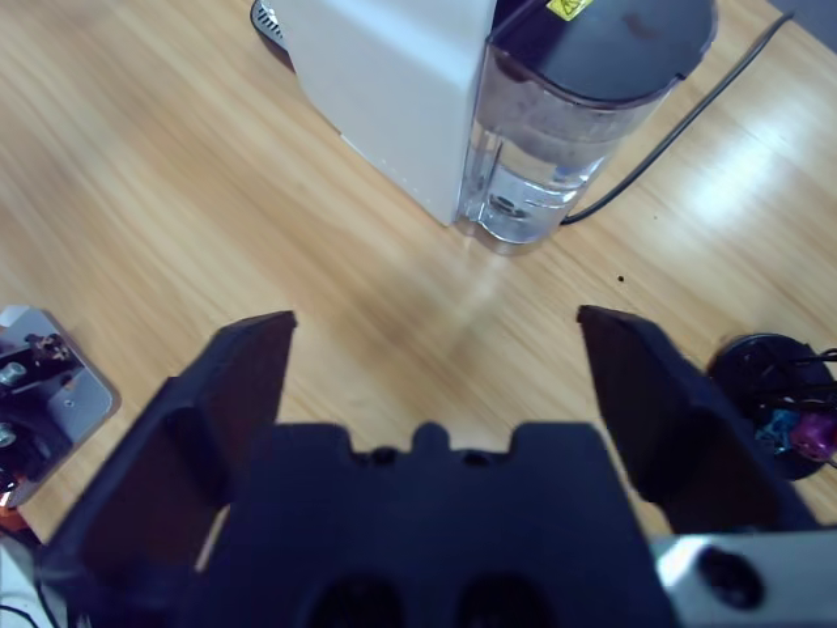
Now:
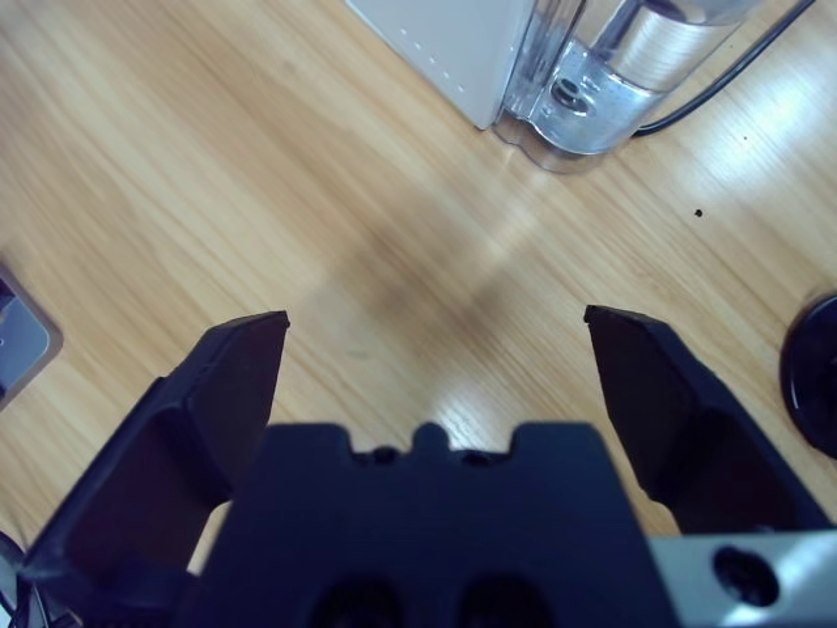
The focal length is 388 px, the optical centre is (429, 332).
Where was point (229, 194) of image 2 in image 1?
[254, 281]
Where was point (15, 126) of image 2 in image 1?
[85, 233]
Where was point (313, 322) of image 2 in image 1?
[315, 375]
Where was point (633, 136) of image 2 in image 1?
[562, 224]
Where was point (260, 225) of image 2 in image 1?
[278, 304]
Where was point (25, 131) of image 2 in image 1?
[94, 237]
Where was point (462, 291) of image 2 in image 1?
[436, 348]
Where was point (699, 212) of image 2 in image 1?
[621, 278]
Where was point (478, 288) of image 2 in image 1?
[448, 345]
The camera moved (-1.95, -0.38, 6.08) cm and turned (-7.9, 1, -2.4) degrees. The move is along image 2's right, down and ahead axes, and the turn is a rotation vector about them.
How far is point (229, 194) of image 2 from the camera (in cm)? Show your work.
Match in image 1: (254, 281)
Lens distortion: small
With the camera's turn undone = (254, 281) rotated by (7.9, -1, 2.4) degrees = (244, 217)
Shift in y = 217 - 194 = 23 px
Pixels from centre = 217 - 332 = -115 px
Depth = (focal length * move down - pixels from centre * move ahead) / shift = (388 * (-0.38) - (-115) * 6.08) / 23 = (-147.44 - (-699.2)) / 23 = 551.76 / 23 = 24.0 cm
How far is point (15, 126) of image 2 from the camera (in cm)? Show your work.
Match in image 1: (85, 233)
Lens distortion: too large to triangulate
Estimated depth: about 23.0 cm
